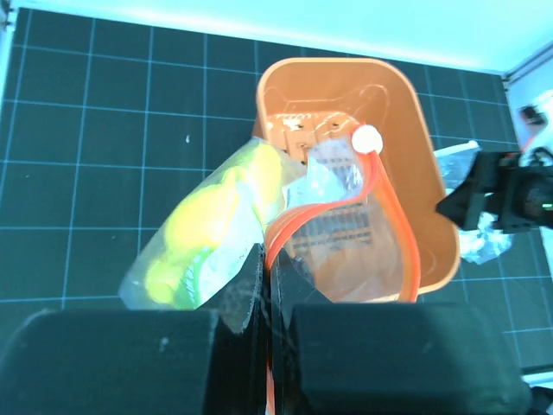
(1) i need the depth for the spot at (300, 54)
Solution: Around 73.8 centimetres.
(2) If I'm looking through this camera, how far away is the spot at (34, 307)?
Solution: The camera is 49.6 centimetres from the spot at (34, 307).
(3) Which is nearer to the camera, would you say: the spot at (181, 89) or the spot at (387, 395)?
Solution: The spot at (387, 395) is the nearer one.
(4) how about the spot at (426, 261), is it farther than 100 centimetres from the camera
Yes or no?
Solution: No
